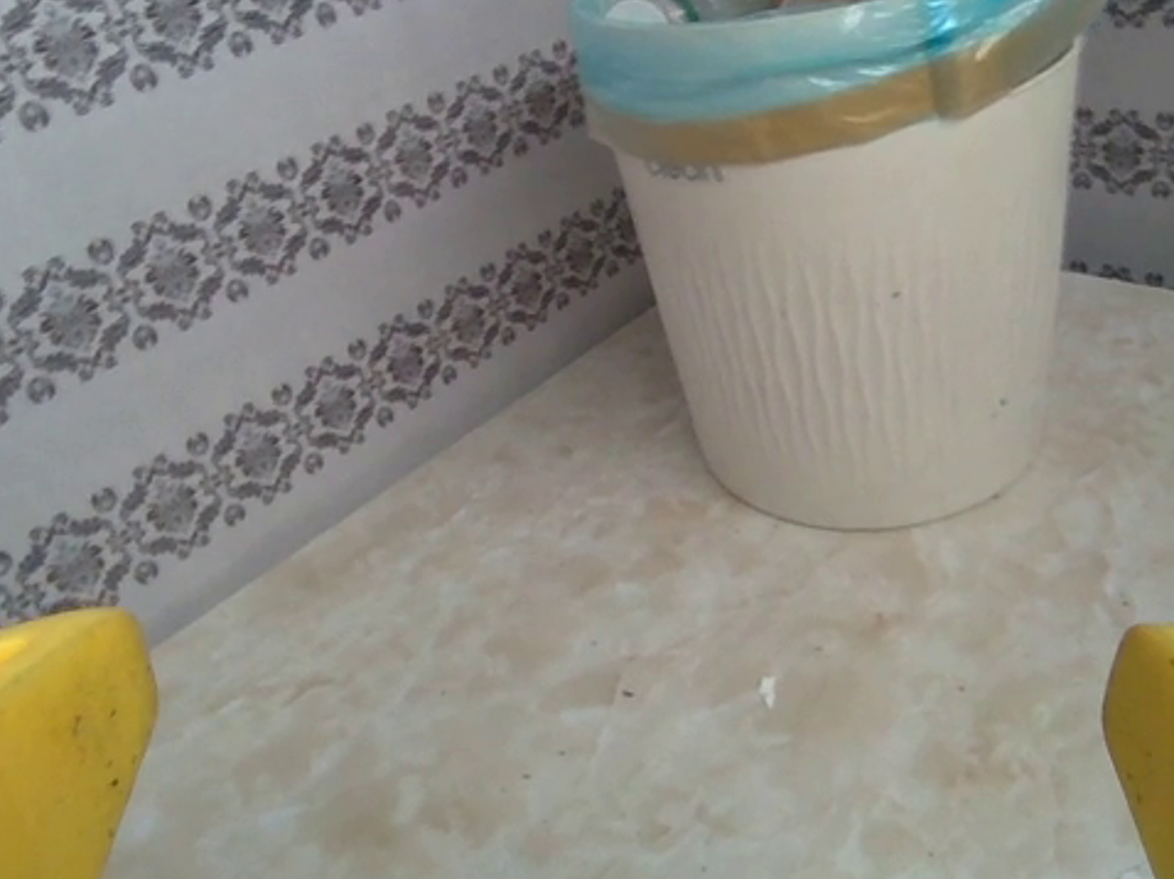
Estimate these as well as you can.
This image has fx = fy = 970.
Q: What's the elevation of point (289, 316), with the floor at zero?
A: ~14.3 centimeters
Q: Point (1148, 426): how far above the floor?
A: ~0.0 centimeters
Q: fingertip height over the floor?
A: ~31.7 centimeters
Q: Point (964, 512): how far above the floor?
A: ~0.0 centimeters
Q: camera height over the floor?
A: ~39.1 centimeters
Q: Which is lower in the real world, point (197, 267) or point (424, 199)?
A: Point (424, 199)
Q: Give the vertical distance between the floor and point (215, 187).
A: ~23.7 centimeters
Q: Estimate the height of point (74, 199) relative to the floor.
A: ~26.2 centimeters
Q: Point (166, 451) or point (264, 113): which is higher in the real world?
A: Point (264, 113)
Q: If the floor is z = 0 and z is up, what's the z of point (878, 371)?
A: ~10.4 centimeters
